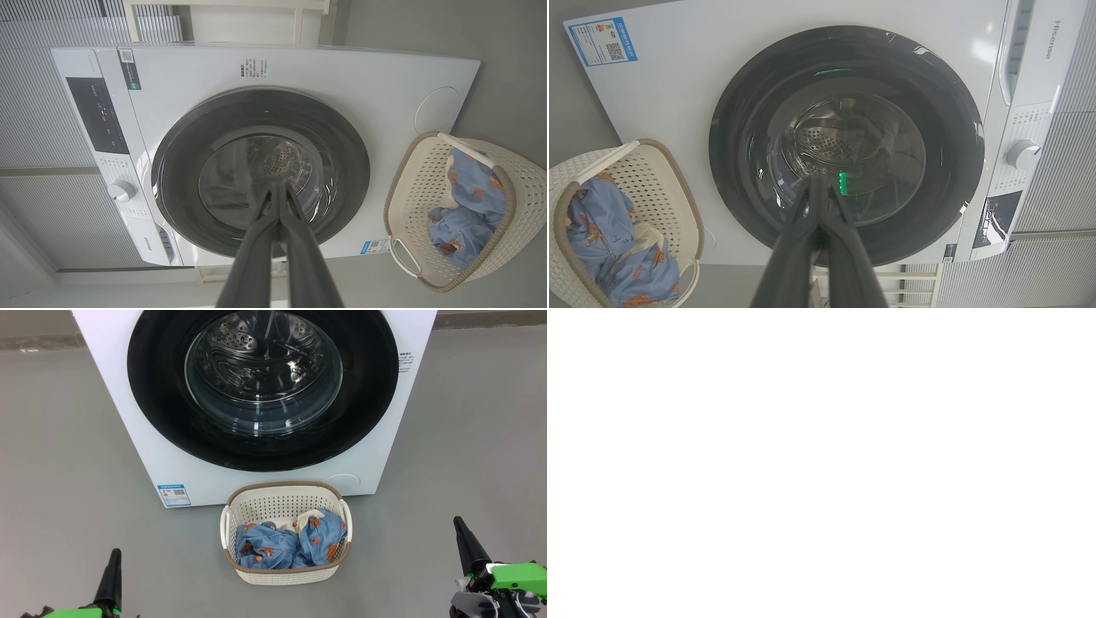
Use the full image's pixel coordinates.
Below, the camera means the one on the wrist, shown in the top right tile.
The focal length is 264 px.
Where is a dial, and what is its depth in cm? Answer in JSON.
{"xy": [1022, 154], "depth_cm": 46.8}
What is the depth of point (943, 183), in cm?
48.1
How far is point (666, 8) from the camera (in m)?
0.391
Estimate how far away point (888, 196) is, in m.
0.549
